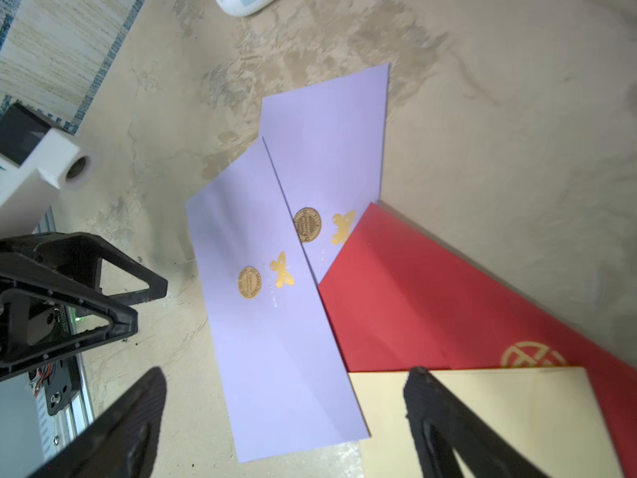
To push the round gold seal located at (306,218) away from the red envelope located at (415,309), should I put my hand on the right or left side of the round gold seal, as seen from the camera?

right

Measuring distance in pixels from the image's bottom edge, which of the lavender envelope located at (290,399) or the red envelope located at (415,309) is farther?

the red envelope

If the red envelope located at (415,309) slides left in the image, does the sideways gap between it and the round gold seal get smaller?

yes

